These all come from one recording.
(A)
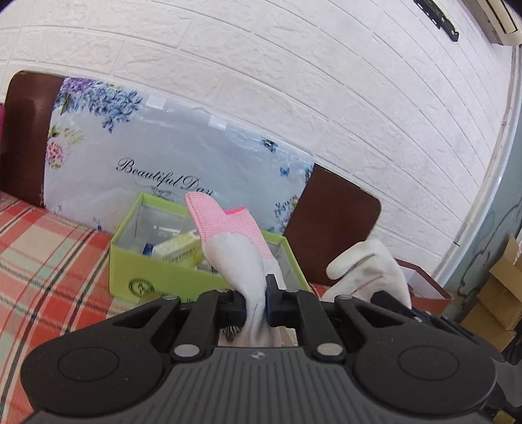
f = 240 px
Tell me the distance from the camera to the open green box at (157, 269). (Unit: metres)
Along the camera's viewing axis, the open green box at (157, 269) is 0.266 meters out.
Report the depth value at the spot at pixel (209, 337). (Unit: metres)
The camera depth at the spot at pixel (209, 337) is 0.068 meters.
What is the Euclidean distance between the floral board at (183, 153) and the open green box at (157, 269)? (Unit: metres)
The distance from the floral board at (183, 153) to the open green box at (157, 269) is 0.194 meters.
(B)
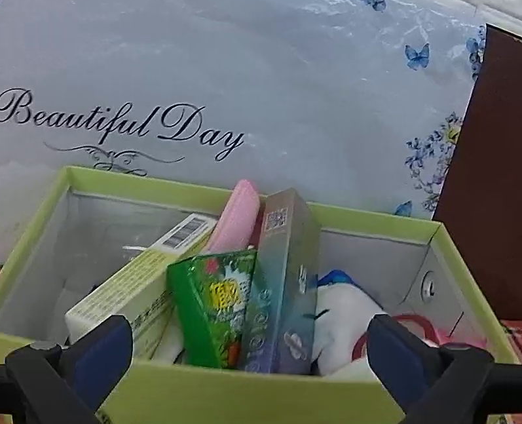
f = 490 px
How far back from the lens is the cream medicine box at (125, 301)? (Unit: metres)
The cream medicine box at (125, 301) is at a depth of 0.224 meters.
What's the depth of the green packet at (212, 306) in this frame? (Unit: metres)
The green packet at (212, 306) sits 0.244 meters from the camera.
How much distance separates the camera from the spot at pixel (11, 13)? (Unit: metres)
Looking through the camera, the spot at pixel (11, 13) is about 0.263 meters away.
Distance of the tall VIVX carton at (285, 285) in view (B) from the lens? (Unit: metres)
Looking through the camera, the tall VIVX carton at (285, 285) in view (B) is about 0.261 meters away.
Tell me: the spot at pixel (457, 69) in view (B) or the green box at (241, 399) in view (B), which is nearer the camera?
Looking at the spot at pixel (457, 69) in view (B) and the green box at (241, 399) in view (B), what sits nearer the lens is the green box at (241, 399) in view (B).
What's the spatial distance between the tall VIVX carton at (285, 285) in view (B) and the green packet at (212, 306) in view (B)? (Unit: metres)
The real-world distance between the tall VIVX carton at (285, 285) in view (B) and the green packet at (212, 306) in view (B) is approximately 0.042 meters.
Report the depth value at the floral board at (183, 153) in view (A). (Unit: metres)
The floral board at (183, 153) in view (A) sits 0.366 meters from the camera.
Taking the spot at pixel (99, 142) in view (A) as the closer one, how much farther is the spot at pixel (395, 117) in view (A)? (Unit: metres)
The distance from the camera to the spot at pixel (395, 117) in view (A) exceeds that to the spot at pixel (99, 142) in view (A) by 0.111 meters.
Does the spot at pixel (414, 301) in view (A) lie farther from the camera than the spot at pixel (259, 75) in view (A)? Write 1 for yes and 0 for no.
1
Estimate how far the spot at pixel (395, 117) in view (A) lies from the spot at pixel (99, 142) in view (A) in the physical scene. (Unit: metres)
The segment joining the spot at pixel (99, 142) in view (A) and the spot at pixel (395, 117) in view (A) has a length of 0.579 meters.
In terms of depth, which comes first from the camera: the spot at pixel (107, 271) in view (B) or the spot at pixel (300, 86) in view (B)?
In the depth comparison of the spot at pixel (107, 271) in view (B) and the spot at pixel (300, 86) in view (B), the closer one is the spot at pixel (300, 86) in view (B).
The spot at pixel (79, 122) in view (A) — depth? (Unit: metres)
Along the camera's viewing axis, the spot at pixel (79, 122) in view (A) is 0.296 meters out.
